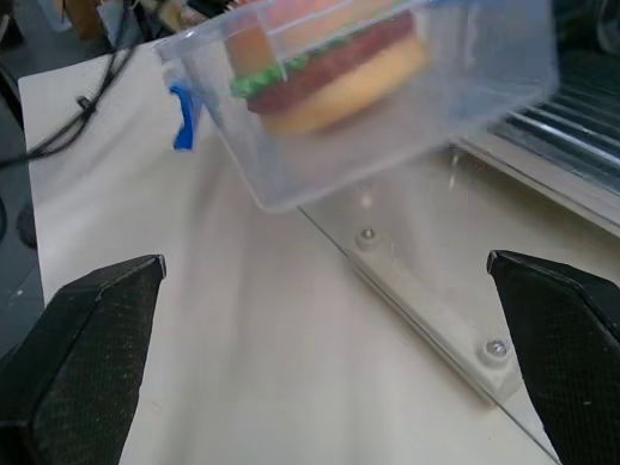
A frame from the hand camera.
1. Range to the point at 60,243?
Depth: 36.6cm.
2. From where the camera sits, does the point at 354,395 lie nearer than the point at 591,447?
no
3. how much further back is the point at 419,268 compared to the point at 350,380
The point at 419,268 sits 4.6cm further back.
4. The point at 58,220: more than 20cm from the lens or not?
yes
5. Can you tell how far the point at 561,378 is from the camera?
Its depth is about 7.5cm.
6. The point at 419,268 and the point at 354,395: distance?
Straight line: 9.2cm.
